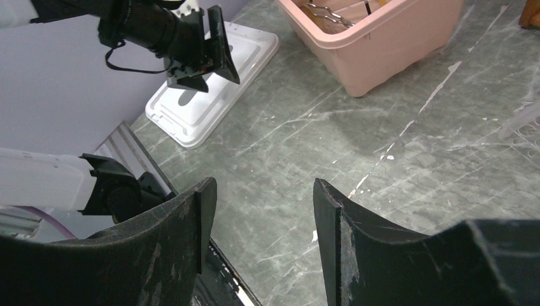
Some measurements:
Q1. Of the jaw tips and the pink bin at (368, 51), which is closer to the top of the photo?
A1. the pink bin at (368, 51)

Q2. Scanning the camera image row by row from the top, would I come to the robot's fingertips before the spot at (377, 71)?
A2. no

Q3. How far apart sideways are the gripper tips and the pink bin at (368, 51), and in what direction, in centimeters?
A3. right: 11.8 centimeters

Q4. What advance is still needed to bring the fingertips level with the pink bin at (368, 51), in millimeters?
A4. ~227 millimeters

